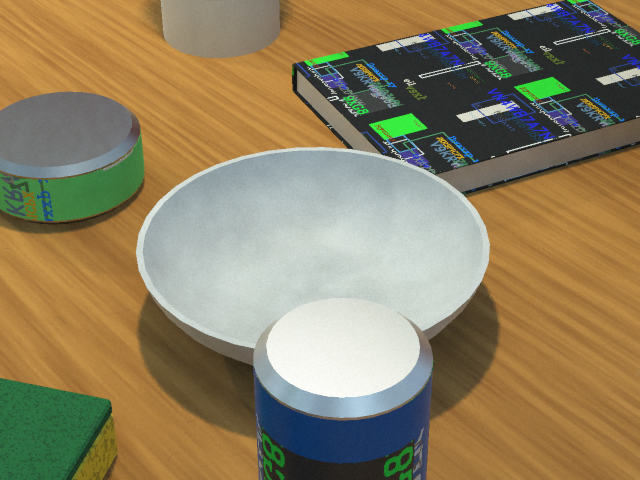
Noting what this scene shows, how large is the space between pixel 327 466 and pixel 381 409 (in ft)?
0.083

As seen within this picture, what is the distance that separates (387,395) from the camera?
1.189 feet

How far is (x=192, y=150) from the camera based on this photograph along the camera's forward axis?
2.370 feet

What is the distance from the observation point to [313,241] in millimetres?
642

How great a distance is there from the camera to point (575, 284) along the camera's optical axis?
62.1cm

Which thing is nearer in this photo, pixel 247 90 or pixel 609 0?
pixel 247 90

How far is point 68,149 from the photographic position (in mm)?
657

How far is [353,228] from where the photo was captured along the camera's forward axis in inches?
25.31

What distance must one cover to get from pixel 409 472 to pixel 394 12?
52.9cm

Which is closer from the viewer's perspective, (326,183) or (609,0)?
(326,183)

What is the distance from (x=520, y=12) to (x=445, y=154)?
18.1 cm

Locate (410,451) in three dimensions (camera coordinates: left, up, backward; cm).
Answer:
(-2.7, -6.2, -37.9)

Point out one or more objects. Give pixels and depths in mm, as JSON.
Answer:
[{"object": "can", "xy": [68, 157], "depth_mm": 651}]

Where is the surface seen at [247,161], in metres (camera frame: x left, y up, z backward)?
(0.036, 0.039, -0.642)

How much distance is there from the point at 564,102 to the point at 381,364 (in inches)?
15.38

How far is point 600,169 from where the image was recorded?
70.4 centimetres

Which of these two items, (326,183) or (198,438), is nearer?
(198,438)

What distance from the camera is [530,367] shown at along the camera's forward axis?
0.572m
